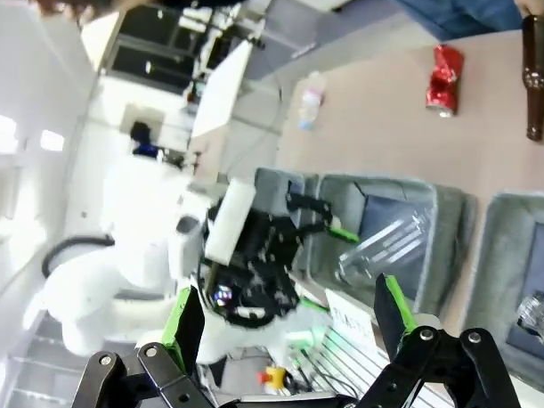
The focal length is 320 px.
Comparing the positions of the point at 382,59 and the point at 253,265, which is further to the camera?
the point at 382,59

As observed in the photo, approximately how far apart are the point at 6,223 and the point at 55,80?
1732mm

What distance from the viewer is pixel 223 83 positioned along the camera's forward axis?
6.917ft

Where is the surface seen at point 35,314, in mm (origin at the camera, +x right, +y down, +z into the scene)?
(-2965, 1353, 3121)

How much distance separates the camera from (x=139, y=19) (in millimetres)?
4146

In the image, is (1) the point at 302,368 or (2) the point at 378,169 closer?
(2) the point at 378,169

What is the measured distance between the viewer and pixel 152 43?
171.91 inches

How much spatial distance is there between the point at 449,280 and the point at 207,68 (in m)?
4.32

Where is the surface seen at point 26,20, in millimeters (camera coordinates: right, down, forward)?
(-2158, -1652, 1915)

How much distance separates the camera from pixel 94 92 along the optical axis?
4.41 meters

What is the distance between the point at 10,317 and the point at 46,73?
8.649 feet

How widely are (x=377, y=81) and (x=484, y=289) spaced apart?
1.677 ft

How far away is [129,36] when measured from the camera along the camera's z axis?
4.22 m

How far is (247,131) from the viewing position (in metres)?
1.89

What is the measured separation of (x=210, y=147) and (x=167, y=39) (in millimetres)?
3497

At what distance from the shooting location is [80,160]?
14.601 feet

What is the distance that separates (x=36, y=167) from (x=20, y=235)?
2.616 feet

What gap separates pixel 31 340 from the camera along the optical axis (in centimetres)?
280.3

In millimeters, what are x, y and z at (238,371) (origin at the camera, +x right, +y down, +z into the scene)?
(-249, 1234, 2167)

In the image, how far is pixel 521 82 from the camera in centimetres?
34.0

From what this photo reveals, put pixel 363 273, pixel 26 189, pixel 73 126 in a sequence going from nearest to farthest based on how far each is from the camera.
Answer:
pixel 363 273
pixel 26 189
pixel 73 126

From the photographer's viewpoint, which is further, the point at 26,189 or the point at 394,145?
the point at 26,189

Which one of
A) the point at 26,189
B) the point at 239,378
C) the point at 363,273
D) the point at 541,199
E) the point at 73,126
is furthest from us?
the point at 73,126
